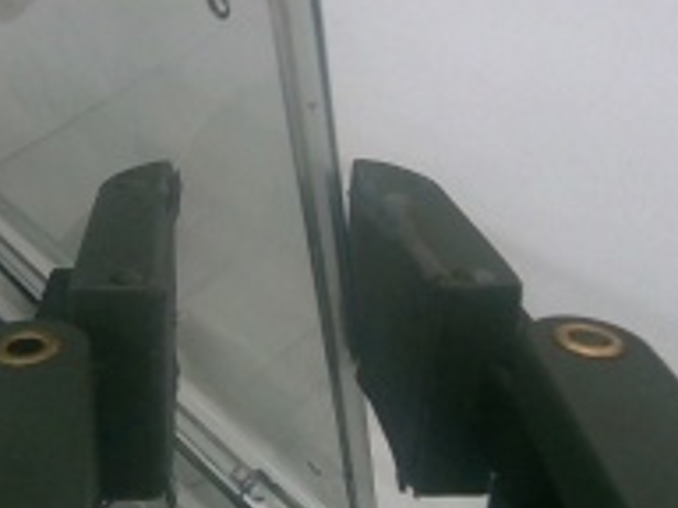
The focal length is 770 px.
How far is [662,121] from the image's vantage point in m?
0.287

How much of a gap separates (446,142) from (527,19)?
0.087 metres

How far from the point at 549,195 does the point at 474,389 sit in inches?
7.73

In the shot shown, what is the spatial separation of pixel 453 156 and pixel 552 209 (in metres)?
0.041

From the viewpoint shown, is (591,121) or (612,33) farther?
(612,33)

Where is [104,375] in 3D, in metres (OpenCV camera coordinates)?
(-0.023, 0.012, 0.074)

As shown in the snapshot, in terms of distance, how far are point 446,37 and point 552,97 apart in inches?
2.34

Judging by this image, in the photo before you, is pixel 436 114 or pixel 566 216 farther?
pixel 436 114

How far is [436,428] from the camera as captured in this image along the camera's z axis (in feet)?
0.274

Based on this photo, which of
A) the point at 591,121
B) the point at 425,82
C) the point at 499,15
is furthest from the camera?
the point at 499,15

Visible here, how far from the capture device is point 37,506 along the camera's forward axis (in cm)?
5.1

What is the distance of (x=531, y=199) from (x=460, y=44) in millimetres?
98

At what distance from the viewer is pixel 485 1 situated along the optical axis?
0.353 m

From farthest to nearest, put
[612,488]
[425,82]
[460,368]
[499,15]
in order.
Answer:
[499,15], [425,82], [460,368], [612,488]

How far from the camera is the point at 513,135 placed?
290 millimetres

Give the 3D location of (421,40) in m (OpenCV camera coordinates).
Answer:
(0.034, -0.092, 0.339)

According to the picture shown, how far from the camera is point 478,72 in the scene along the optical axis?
1.045 ft

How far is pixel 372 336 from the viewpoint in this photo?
0.090 meters

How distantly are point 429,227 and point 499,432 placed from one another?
0.075 ft

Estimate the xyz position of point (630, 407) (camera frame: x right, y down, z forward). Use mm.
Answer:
(24, 13, 69)

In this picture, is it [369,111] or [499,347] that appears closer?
[499,347]

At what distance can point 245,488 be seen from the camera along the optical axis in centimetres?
15.9

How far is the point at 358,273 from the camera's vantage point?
93 millimetres
